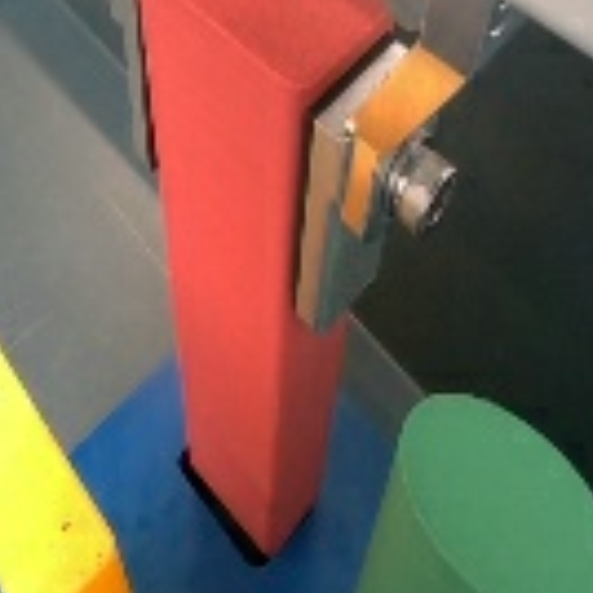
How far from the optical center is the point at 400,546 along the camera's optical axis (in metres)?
0.140

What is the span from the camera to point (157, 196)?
36.4cm

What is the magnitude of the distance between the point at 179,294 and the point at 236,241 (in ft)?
0.130

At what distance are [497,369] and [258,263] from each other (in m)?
0.176

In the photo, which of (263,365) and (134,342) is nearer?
(263,365)

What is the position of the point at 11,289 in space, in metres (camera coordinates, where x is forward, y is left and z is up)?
(0.331, 0.142, 0.003)

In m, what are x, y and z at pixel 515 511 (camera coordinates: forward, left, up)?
(0.130, -0.040, -0.030)

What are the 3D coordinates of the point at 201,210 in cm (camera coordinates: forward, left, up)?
(14.6, 2.0, 1.4)

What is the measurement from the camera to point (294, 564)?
227 millimetres

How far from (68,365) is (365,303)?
141 millimetres

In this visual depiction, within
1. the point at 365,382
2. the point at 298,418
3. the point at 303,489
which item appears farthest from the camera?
the point at 365,382

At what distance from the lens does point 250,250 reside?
140 mm

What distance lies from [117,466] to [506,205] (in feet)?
0.528

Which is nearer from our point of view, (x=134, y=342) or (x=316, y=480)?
(x=316, y=480)

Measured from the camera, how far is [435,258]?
0.297 m

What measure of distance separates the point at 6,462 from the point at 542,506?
0.102 m

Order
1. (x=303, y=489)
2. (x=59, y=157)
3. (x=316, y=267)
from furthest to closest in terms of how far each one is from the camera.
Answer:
(x=59, y=157), (x=303, y=489), (x=316, y=267)

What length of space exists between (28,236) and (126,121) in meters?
0.078

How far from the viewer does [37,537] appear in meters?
0.122

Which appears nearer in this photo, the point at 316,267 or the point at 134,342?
the point at 316,267

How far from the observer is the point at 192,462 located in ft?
0.771

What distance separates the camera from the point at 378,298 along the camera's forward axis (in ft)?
1.060

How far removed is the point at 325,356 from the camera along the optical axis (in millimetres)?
177
